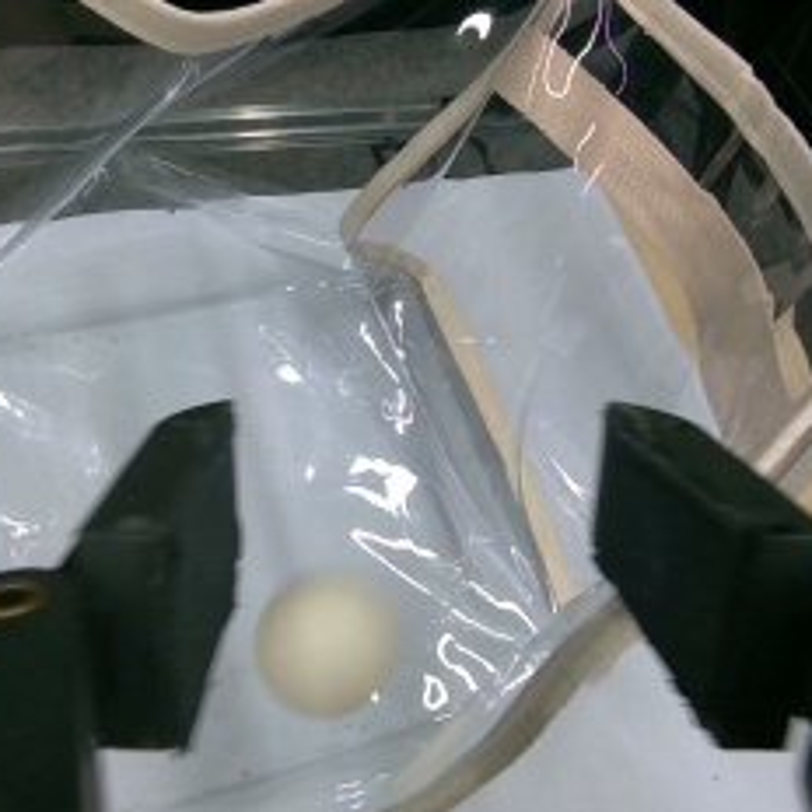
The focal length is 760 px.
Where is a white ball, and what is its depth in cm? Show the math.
Pixel: (327, 635)
Edge pixels: (257, 647), (393, 647)
Size in the image = 393 - 257 = 136 px
True size ≈ 5.5 cm
Depth = focal length × true size / size in the image = 760 × 5.5 / 136 = 30.7 cm
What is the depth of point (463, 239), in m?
0.400
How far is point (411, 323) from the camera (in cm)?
37.5
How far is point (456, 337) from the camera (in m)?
0.372
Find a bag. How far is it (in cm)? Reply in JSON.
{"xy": [596, 250], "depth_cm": 41.6}
